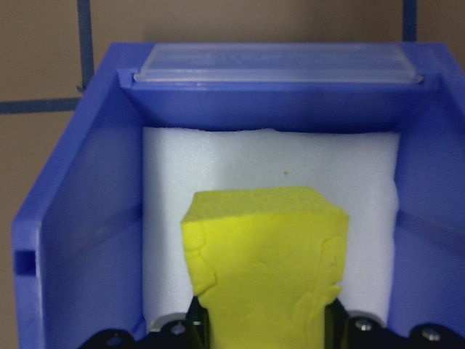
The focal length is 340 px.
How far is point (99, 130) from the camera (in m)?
0.170
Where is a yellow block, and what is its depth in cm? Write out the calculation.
Location: (265, 249)
Opposite edges: (188, 267), (343, 267)
Apparent size = 343 - 188 = 155 px
True size: about 5.6 cm
Depth = focal length * true size / apparent size = 340 * 5.6 / 155 = 12.3 cm
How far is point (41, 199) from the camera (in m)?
0.132
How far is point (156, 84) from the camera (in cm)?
18.6
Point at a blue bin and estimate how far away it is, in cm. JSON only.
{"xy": [78, 222], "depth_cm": 15.4}
